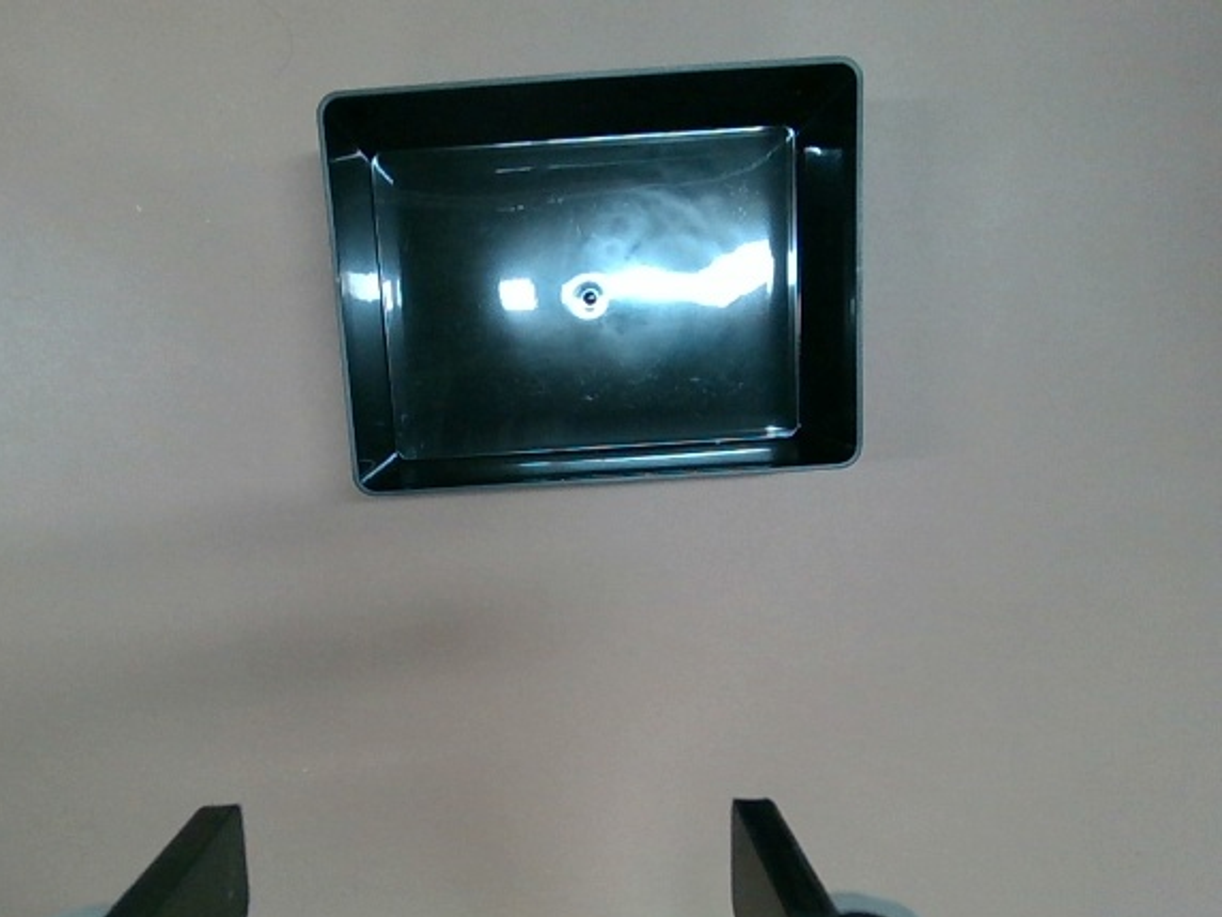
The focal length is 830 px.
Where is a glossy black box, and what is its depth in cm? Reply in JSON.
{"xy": [829, 281], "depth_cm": 55.6}
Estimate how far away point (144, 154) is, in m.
0.586
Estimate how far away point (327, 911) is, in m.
0.692
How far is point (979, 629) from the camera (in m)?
0.641
